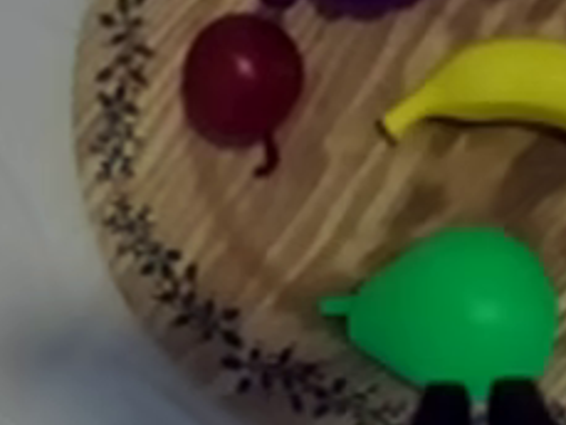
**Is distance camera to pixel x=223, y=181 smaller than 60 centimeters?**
Yes.

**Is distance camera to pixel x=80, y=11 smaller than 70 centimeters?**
Yes.

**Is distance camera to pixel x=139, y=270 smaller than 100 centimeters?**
Yes.

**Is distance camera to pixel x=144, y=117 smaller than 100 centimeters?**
Yes.

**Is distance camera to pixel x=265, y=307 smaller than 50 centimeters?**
Yes.

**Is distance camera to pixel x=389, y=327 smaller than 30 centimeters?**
No.

